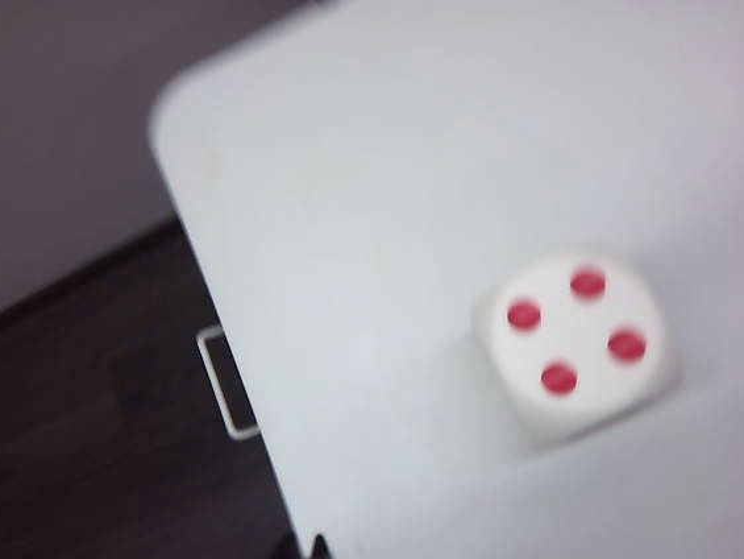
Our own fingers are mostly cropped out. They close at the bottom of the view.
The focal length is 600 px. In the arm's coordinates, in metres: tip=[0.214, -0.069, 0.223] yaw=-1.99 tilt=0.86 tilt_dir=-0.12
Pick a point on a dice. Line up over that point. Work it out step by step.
Dice: at (577, 342)
Where the gripper would land: (496, 523)
Gap right in the image ≈ 0.050 m
Gap up in the image ≈ 0.081 m
Image right, in the arm's axes = (cos(yaw), sin(yaw)) = (cos(-1.99), sin(-1.99)) = (-0.407, -0.913)
Image up, in the arm's axes = (-sin(yaw), cos(yaw)) = (0.913, -0.407)
Move = gap right · image right + gap up · image up = 0.050 · (-0.407, -0.913) + 0.081 · (0.913, -0.407) = (0.054, -0.079) m
Target = tip + move = (0.214, -0.069) + (0.054, -0.079) = (0.268, -0.148) m
Distance to move = √(0.054² + (-0.079)²) = 0.096 m
Lined up before moving (within 0.02 m)? 0.096 ≥ 0.02, so no
